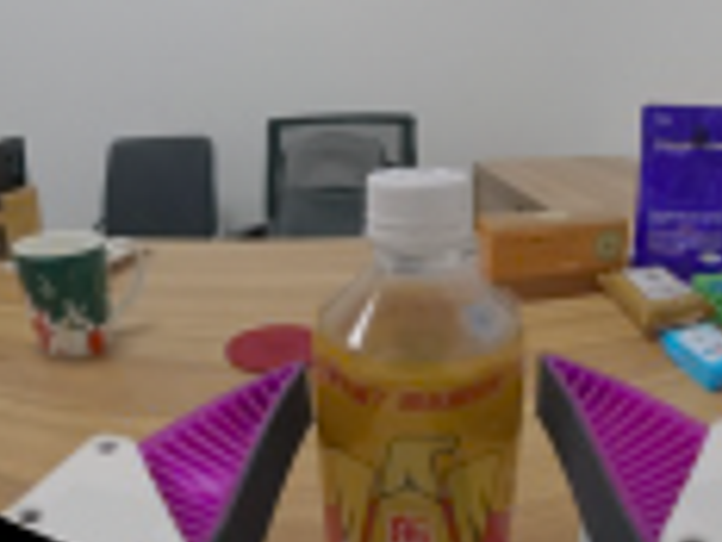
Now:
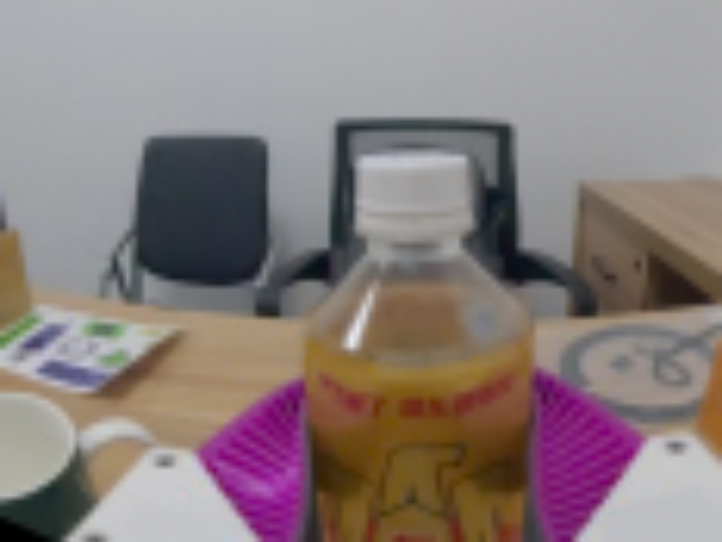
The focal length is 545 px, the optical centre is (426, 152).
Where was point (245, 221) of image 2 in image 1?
[196, 206]
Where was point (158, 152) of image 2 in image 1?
[122, 151]
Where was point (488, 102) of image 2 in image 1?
[397, 97]
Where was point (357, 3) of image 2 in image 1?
[286, 18]
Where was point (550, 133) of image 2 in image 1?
[456, 124]
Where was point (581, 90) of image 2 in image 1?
[483, 85]
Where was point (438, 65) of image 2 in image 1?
[356, 68]
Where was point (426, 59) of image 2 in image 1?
[346, 63]
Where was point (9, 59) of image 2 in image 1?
out of view
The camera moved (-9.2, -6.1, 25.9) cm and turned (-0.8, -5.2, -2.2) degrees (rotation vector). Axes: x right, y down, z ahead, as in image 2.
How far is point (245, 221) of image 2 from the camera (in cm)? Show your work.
In image 1: (196, 206)
Lens distortion: too large to triangulate
Depth ≈ 136.6 cm
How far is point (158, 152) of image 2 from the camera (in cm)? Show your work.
In image 1: (122, 151)
Lens distortion: too large to triangulate
Depth ≈ 139.2 cm
